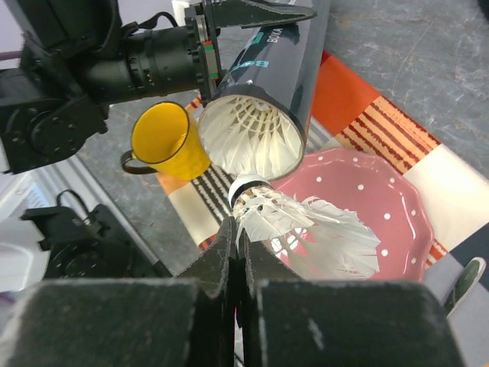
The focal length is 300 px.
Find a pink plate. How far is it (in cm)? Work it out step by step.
Position in the image: (357, 181)
Endpoints: (309, 154), (425, 263)
Apparent span = √((425 − 309)² + (263 − 154)²) = 159 px
Physical span ≈ 17.2 cm
Depth = focal length × physical span / apparent span = 300 × 17.2 / 159 = 32.5 cm
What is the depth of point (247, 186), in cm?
16.5
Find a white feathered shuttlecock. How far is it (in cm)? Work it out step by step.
Position in the image: (248, 137)
Endpoints: (198, 131), (303, 143)
Apparent span = √((303 − 198)² + (143 − 131)²) = 106 px
Physical span ≈ 6.6 cm
Depth = focal length × physical span / apparent span = 300 × 6.6 / 106 = 18.7 cm
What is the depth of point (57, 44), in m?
0.22
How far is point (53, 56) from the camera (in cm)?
21.7
